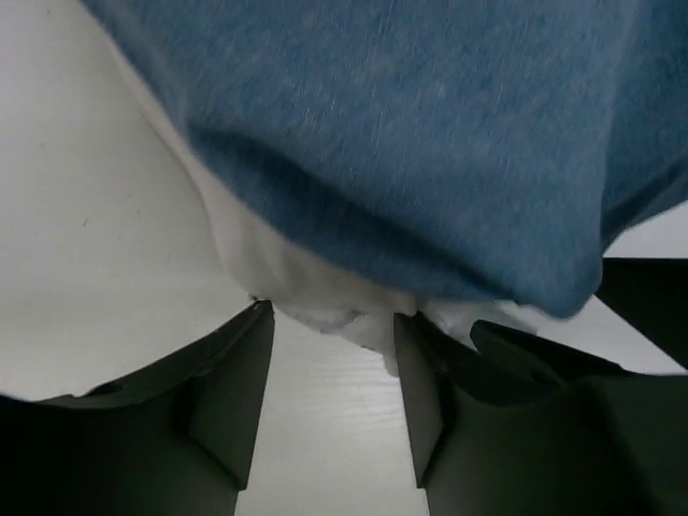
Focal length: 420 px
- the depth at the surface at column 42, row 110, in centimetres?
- Roughly 22.1 centimetres from the viewpoint.
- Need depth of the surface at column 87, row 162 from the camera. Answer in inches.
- 8.9 inches, roughly.
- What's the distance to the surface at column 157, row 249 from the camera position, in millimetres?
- Approximately 236 millimetres.
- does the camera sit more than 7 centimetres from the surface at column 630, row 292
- yes
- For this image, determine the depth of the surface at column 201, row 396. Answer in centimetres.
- The camera is 7.9 centimetres from the surface at column 201, row 396.
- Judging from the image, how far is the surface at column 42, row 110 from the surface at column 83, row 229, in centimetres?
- Somewhere around 6.5 centimetres.
